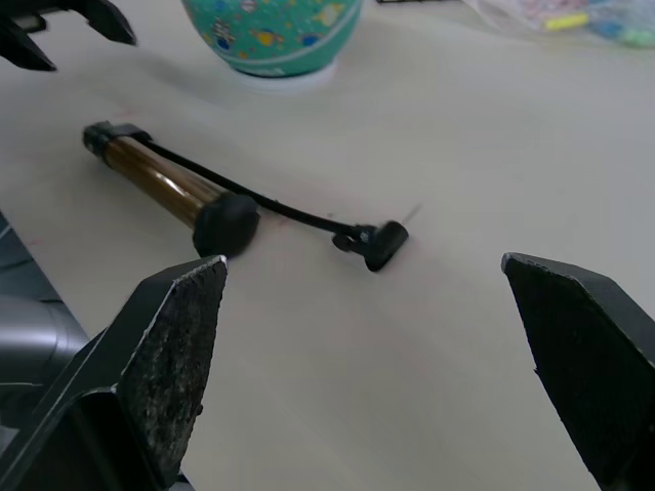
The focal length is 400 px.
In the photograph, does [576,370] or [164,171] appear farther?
[164,171]

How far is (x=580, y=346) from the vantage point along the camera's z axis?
2.86 inches

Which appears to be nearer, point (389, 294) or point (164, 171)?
point (389, 294)

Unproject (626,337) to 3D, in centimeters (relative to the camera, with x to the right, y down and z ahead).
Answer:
(4.6, 1.4, 6.2)

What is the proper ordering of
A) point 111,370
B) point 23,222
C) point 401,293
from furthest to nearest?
point 23,222, point 401,293, point 111,370

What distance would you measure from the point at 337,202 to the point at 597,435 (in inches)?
8.72

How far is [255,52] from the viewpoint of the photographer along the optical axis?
363 millimetres

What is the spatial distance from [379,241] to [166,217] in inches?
5.79

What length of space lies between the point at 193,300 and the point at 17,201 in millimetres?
299

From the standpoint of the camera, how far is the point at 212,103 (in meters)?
0.382

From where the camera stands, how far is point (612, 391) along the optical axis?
0.213 ft

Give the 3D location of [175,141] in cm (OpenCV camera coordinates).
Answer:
(-12.8, -8.7, 33.9)

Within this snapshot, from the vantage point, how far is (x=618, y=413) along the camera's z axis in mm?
63

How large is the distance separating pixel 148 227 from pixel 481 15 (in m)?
0.476

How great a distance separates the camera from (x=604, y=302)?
0.227ft

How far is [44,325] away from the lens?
0.402 metres

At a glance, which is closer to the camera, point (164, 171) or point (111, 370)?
point (111, 370)

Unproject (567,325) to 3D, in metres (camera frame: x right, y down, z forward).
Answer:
(0.046, 0.015, 0.077)

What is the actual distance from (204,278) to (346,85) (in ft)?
1.155

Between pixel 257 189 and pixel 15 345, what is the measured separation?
0.289 meters

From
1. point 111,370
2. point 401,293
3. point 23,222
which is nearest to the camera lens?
point 111,370

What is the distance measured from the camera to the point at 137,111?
378 mm

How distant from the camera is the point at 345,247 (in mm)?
248
